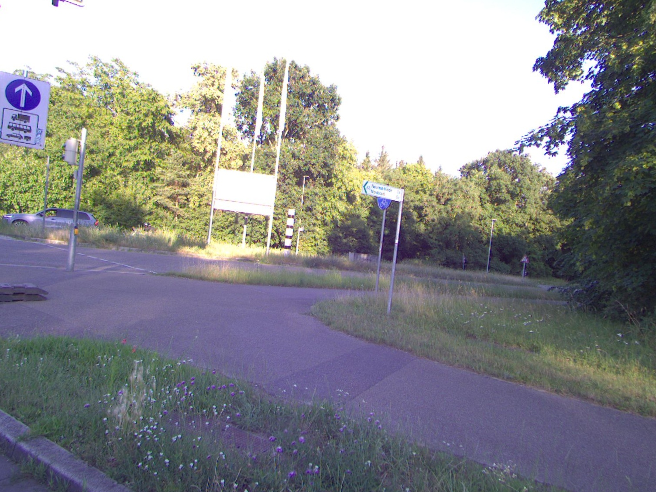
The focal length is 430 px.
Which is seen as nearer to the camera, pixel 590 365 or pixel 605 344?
pixel 590 365

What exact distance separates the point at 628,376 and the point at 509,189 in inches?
2937

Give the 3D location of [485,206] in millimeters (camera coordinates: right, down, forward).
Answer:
(26078, -6223, 71823)

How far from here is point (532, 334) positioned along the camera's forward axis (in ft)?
26.5

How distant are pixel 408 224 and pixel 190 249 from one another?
55329 millimetres

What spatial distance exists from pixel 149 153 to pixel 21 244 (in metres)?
33.9

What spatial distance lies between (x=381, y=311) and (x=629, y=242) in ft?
18.6

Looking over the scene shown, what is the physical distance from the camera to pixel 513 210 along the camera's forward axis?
72977 mm

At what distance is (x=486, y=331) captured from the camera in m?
8.13

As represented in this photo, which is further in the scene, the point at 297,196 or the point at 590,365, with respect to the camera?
the point at 297,196

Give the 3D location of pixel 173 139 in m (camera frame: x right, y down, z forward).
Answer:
(-18.78, -12.47, 52.15)

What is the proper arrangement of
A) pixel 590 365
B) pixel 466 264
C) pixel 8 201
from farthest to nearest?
pixel 466 264, pixel 8 201, pixel 590 365

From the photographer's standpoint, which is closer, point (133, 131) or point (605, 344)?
point (605, 344)

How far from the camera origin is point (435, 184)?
220 ft

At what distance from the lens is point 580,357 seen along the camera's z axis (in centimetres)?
675

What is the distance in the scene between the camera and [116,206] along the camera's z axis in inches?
1589

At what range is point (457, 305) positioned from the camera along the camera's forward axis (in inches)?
433

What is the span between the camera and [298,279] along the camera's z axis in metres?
13.8

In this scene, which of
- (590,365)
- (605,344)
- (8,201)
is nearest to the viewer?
(590,365)

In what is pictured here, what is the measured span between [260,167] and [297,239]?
845 cm

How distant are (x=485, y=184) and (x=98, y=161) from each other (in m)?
59.1

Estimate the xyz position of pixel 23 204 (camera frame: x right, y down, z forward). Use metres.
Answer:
(-27.03, -3.56, 37.96)

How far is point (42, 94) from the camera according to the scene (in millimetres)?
5931
